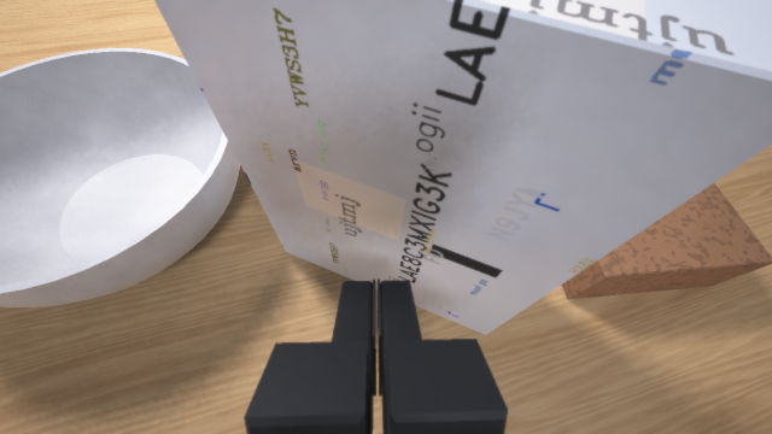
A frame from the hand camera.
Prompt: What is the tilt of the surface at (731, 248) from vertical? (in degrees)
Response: 90

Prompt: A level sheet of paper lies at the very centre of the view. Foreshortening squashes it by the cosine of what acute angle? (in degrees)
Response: 31

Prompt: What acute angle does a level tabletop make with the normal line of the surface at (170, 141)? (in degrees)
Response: 54

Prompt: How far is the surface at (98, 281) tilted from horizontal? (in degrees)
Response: 85

